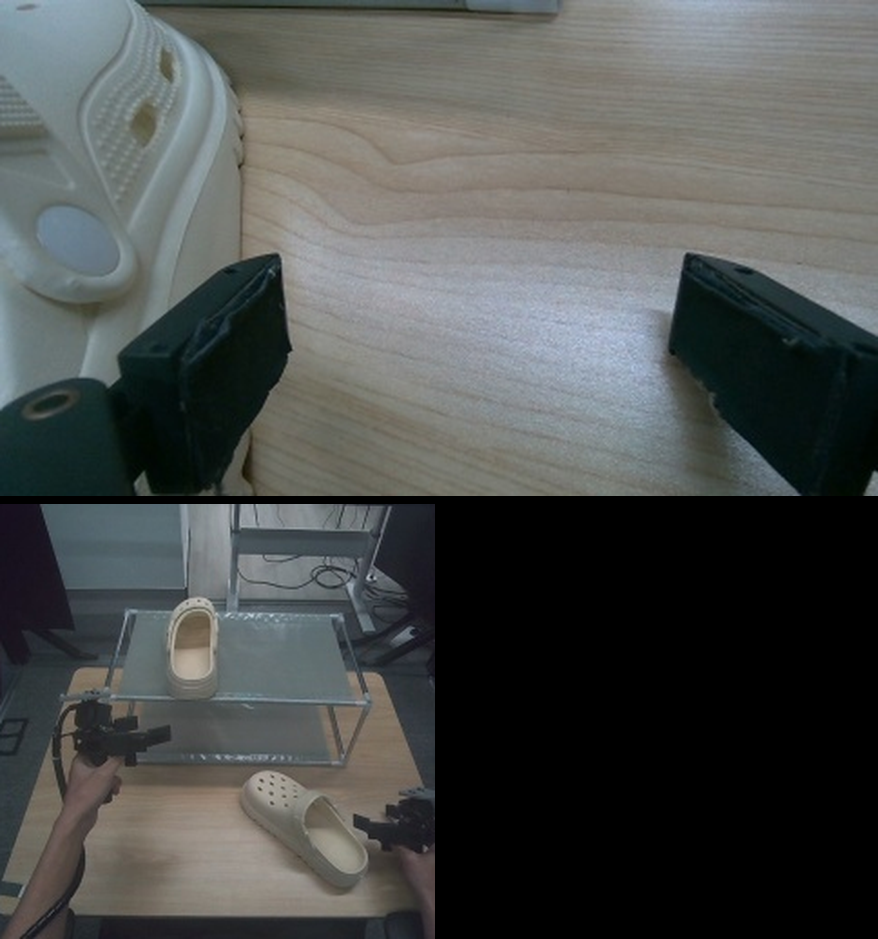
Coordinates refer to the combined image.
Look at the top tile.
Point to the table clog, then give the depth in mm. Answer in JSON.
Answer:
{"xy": [92, 208], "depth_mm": 97}

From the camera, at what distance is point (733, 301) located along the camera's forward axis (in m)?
0.072

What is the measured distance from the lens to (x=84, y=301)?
3.39 inches

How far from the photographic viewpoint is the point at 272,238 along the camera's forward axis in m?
0.150

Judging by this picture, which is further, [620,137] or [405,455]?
[620,137]

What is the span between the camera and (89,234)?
9.3 cm

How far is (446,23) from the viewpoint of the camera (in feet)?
0.592

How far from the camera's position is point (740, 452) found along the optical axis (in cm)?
9.2

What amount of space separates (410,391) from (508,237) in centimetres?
5.0

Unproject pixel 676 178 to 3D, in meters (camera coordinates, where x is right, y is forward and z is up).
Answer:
(0.066, 0.125, 0.019)

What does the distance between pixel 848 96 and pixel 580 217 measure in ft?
0.265

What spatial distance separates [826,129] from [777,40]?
0.120 feet

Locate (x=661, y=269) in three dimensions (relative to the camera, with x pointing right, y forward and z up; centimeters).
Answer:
(5.7, 11.4, -0.6)

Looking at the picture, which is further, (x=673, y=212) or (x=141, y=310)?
(x=673, y=212)

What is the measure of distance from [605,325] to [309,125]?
128mm

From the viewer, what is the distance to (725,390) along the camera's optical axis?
2.97 inches

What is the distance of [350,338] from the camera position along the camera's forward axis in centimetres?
12.6

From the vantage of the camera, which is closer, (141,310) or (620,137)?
(141,310)
